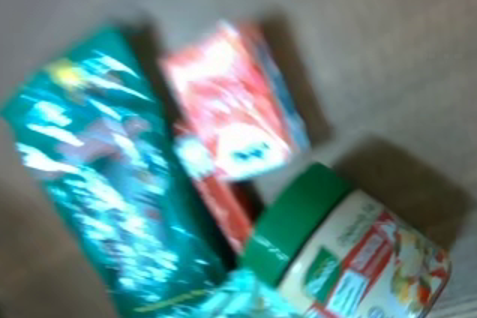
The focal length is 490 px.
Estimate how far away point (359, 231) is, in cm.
21.6
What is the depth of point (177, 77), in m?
0.256
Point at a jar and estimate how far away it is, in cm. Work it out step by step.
Position in the image: (357, 269)
Edges: (305, 316), (384, 209)
Size in the image = √((384 − 305)² + (316 − 209)²) = 133 px
Actual size ≈ 6.1 cm
Depth = focal length × actual size / size in the image = 490 × 6.1 / 133 = 22.5 cm
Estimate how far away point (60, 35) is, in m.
0.322
